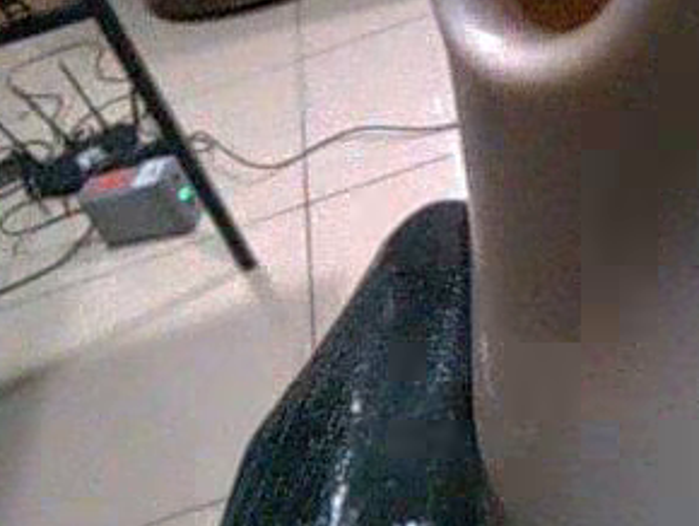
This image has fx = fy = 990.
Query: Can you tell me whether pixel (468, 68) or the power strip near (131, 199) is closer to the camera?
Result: Pixel (468, 68)
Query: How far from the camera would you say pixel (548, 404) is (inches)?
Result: Roughly 2.3 in
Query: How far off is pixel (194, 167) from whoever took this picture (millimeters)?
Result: Roughly 1288 mm
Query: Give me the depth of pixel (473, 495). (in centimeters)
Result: Roughly 6.1 cm
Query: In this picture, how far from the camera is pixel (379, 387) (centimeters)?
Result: Roughly 6.4 cm
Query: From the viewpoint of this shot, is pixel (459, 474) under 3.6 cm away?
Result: No
